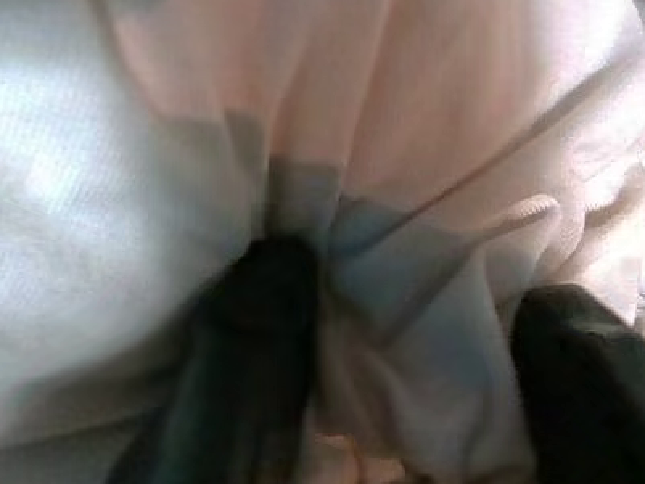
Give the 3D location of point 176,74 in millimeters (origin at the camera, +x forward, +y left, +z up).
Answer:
(67, 15, 17)

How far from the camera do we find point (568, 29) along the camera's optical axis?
0.292 feet

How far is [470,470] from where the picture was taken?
3.18 inches

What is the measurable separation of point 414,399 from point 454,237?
22mm

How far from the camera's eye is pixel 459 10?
0.081 meters

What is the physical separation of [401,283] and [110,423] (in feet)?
0.132

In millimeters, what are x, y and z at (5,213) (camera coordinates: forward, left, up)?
(63, 30, 3)

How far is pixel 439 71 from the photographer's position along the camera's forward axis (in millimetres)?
82

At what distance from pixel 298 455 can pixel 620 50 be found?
7.3 cm

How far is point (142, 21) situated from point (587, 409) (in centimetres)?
6.0

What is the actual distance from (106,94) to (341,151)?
2.9 centimetres

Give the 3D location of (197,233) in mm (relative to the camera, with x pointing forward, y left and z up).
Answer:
(75, 14, 1)

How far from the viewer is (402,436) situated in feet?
0.270

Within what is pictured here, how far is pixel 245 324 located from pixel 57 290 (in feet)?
0.064

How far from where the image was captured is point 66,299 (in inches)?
2.69

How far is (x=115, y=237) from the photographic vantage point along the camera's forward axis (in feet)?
0.224

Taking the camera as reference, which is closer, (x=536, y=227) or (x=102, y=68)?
(x=102, y=68)

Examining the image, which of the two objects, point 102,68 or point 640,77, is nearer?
point 102,68

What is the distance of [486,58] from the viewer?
84 mm

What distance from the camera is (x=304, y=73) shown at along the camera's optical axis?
7.5 centimetres
